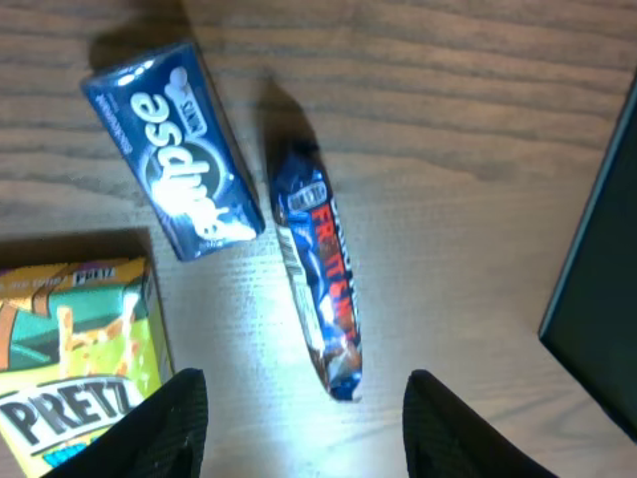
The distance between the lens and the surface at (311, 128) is 18.4cm.
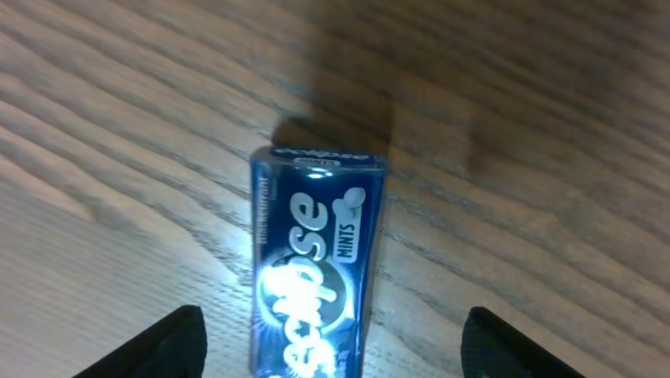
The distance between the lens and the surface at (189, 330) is 9.0cm.
